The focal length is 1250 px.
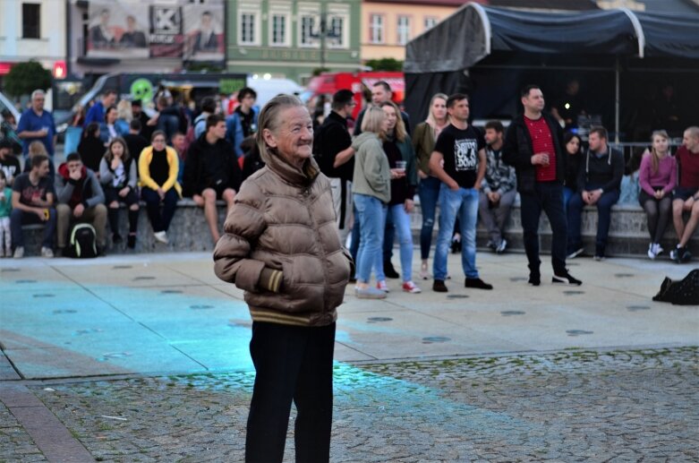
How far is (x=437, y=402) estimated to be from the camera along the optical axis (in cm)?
714

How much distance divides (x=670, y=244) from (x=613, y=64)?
7.31 meters

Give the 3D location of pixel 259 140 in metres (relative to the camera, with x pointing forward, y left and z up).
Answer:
(4.88, 0.35, 0.36)

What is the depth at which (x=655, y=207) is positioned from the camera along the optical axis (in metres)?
14.4

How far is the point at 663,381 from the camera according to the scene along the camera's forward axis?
304 inches

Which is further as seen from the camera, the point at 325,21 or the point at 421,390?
the point at 325,21

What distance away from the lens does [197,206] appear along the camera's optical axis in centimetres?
1573

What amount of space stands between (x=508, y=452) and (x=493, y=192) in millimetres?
9439

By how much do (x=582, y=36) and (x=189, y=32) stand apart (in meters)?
54.0

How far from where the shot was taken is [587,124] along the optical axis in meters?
20.5

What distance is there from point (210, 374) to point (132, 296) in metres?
3.78

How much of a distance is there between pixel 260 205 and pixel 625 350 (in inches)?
189

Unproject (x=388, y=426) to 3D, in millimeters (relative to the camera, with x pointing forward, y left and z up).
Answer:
(6551, -207, -1025)

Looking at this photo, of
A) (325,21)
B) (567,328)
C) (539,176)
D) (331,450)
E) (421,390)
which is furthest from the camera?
(325,21)

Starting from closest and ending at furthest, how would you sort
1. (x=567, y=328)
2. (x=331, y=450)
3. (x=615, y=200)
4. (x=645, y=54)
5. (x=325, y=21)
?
(x=331, y=450) < (x=567, y=328) < (x=615, y=200) < (x=645, y=54) < (x=325, y=21)

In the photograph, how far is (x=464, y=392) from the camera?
742 cm

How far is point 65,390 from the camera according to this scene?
7438mm

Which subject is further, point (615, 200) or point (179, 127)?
point (179, 127)

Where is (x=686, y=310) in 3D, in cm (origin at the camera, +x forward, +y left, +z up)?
(1081, -292, -68)

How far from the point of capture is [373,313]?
10586 mm

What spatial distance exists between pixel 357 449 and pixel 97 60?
212ft

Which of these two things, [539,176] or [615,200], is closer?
[539,176]

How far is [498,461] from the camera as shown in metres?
5.88
